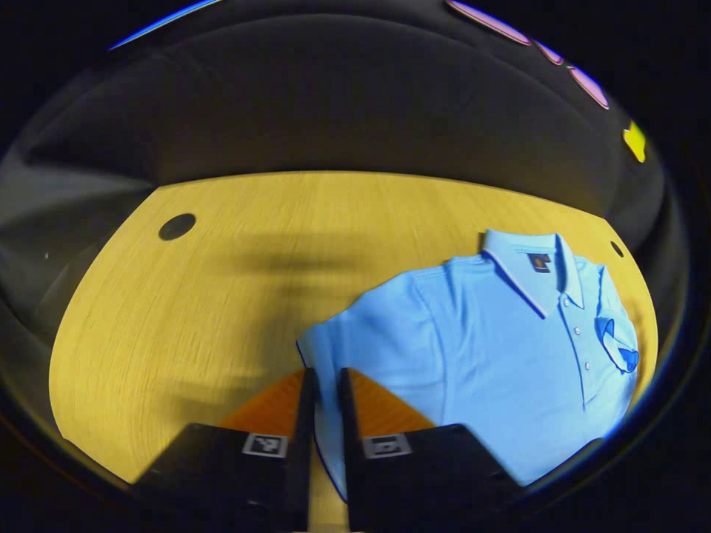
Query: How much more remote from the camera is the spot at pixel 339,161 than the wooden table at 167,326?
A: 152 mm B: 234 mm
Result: A
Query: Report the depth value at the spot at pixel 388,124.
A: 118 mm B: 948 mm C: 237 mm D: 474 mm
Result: C
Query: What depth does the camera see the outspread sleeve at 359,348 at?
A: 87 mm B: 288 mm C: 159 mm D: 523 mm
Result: C
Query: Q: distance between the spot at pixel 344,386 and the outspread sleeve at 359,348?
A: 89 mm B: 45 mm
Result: B
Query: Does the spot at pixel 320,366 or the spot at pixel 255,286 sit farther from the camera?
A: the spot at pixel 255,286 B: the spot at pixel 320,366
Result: A
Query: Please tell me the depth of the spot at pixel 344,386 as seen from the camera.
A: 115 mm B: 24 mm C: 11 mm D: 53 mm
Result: A
